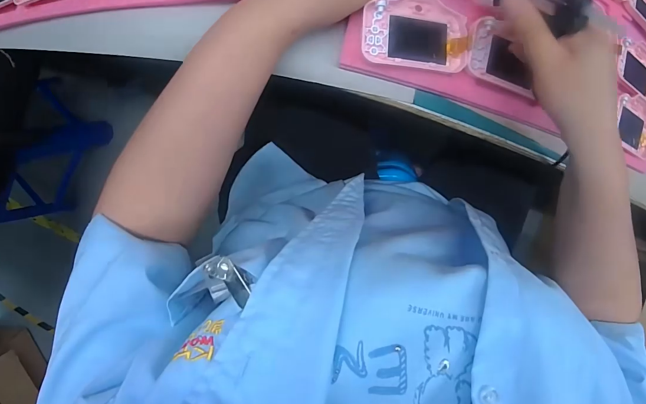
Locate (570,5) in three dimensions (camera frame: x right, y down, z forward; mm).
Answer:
(144, -113, 151)

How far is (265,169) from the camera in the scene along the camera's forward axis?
1.425 ft

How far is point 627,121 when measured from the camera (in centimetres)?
27.1

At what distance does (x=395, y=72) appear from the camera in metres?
0.259

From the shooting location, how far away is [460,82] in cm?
26.2

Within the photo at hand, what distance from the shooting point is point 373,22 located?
0.246 m

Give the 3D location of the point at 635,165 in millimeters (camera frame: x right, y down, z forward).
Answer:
(336, -33, 281)

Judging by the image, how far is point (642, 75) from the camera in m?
0.261

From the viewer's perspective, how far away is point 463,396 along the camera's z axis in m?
0.157

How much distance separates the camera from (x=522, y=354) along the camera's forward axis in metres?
0.161

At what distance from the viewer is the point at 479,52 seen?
25.3 cm
